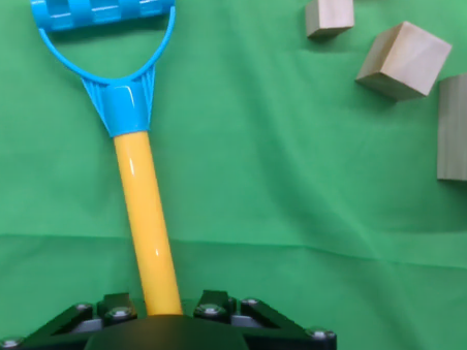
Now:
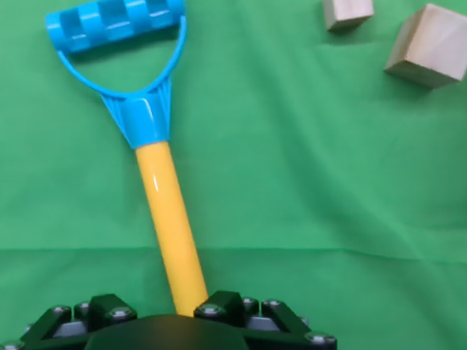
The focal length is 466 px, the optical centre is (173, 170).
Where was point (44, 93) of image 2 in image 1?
[19, 71]
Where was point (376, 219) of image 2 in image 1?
[339, 220]
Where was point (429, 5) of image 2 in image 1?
[405, 23]
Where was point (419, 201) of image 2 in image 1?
[378, 206]
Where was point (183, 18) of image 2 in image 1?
[173, 8]
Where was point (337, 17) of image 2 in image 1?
[320, 24]
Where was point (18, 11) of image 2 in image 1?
out of view
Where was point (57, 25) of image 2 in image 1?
[42, 1]
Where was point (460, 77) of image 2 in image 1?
[426, 93]
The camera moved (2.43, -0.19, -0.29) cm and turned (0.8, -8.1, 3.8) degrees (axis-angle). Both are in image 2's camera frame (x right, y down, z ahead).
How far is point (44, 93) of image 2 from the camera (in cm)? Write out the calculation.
In image 1: (19, 71)
Lens distortion: small
With the camera's turn undone = (19, 71) rotated by (-0.8, 8.1, -3.8) degrees = (84, 89)
Disparity in x = 84 - 44 = 40 px
Pixels from centre = 84 - 173 = -89 px
Depth = (focal length * move right - pixels from centre * move ahead) / disparity = (466 * 2.43 - (-89) * (-0.29)) / 40 = (1132.38 - 25.81) / 40 = 1106.57 / 40 = 27.7 cm
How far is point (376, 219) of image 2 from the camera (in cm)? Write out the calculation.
In image 1: (339, 220)
Lens distortion: small
With the camera's turn undone = (339, 220) rotated by (-0.8, 8.1, -3.8) degrees = (421, 216)
Disparity in x = 421 - 376 = 45 px
Pixels from centre = 421 - 173 = 248 px
Depth = (focal length * move right - pixels from centre * move ahead) / disparity = (466 * 2.43 - 248 * (-0.29)) / 45 = (1132.38 - (-71.92)) / 45 = 1204.3 / 45 = 26.8 cm
